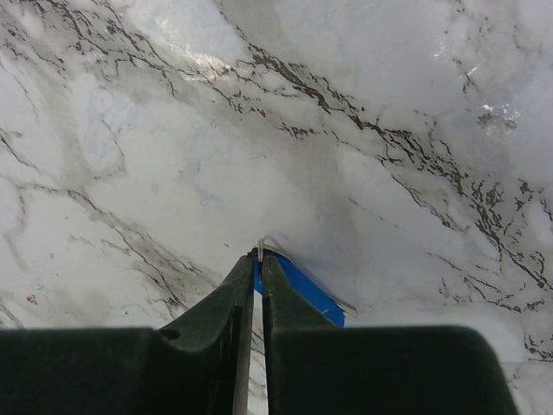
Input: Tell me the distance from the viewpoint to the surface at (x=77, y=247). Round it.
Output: Approximately 18 centimetres.
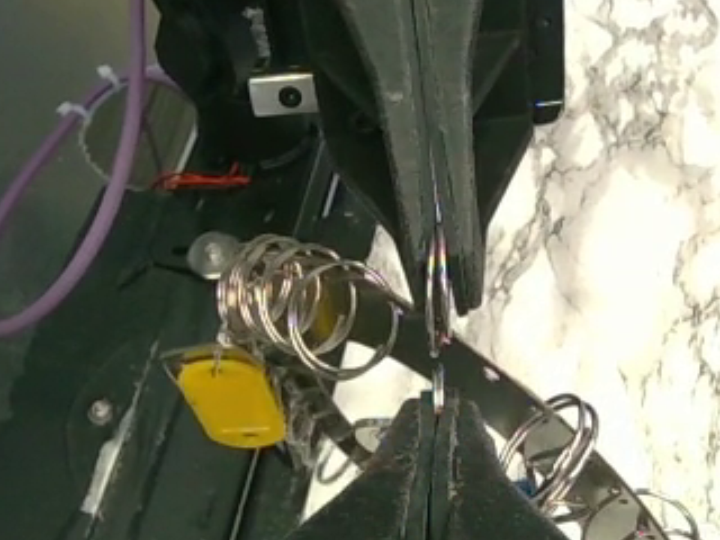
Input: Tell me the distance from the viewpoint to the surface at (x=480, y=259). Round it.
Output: Approximately 16 centimetres.
